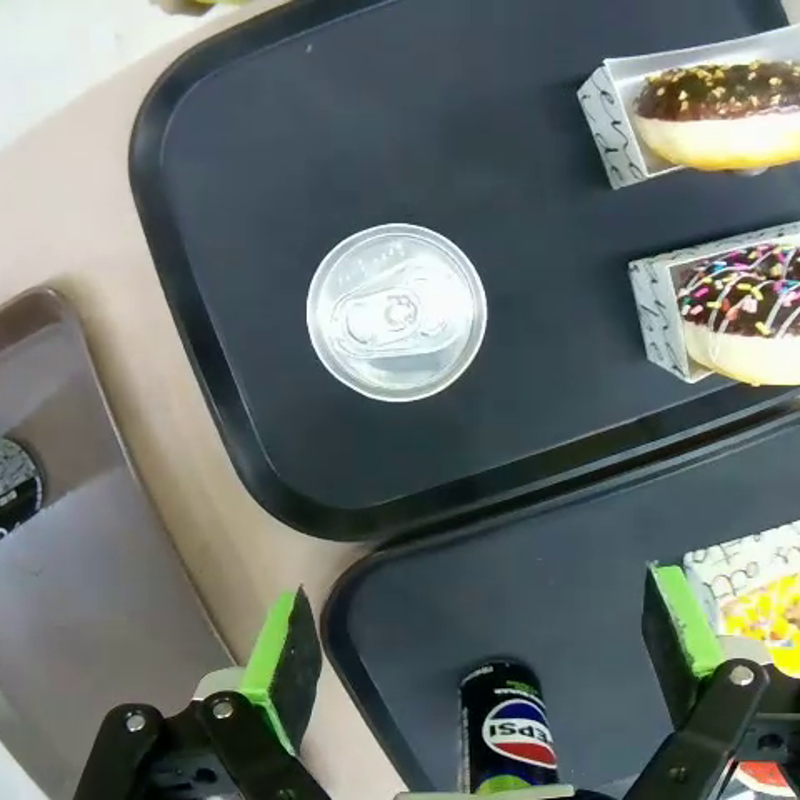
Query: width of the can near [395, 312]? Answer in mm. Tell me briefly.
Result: Around 86 millimetres across.
